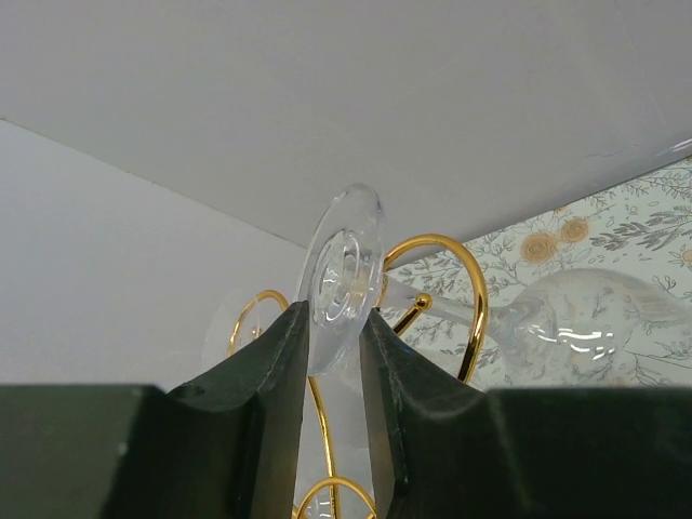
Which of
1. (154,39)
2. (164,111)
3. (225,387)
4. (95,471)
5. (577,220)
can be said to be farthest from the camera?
(577,220)

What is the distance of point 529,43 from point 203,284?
38.0 centimetres

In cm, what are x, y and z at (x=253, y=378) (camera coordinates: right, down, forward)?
(-1.6, 2.2, 8.3)

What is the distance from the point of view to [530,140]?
40.2 cm

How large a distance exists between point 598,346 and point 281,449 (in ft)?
1.342

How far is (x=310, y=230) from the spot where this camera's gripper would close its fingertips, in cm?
41.0

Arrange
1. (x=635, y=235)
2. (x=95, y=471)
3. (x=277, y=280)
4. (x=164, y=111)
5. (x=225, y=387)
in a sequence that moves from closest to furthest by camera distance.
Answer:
(x=95, y=471), (x=225, y=387), (x=164, y=111), (x=635, y=235), (x=277, y=280)

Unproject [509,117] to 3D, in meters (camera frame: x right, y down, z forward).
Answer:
(0.155, -0.131, 0.379)

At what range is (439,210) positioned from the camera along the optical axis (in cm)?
50.8

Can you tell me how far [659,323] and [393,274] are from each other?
1.088ft

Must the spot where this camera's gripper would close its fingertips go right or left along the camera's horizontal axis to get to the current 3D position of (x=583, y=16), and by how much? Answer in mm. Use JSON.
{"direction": "right", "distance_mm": 176}

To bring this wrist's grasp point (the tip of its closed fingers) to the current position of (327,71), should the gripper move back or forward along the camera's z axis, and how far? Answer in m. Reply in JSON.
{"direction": "forward", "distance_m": 0.190}

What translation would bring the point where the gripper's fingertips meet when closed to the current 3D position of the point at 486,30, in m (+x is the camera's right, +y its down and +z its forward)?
(0.110, -0.188, 0.158)

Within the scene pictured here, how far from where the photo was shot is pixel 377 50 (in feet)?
1.057

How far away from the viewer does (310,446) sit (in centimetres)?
50.7

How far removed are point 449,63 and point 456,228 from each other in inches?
9.77

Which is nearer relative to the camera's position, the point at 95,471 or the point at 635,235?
the point at 95,471

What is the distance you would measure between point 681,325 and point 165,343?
0.471 metres

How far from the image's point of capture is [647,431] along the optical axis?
0.104 ft

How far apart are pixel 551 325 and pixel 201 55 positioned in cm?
40.9

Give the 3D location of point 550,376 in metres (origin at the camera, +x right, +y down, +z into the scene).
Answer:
(0.212, 0.113, 0.419)

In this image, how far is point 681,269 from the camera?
0.372 m

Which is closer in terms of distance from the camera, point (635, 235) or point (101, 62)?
point (101, 62)

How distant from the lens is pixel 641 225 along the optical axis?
1.335ft

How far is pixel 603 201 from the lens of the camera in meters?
0.439

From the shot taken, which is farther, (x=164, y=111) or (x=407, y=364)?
(x=164, y=111)

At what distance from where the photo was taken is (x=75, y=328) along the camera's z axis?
1.212 ft
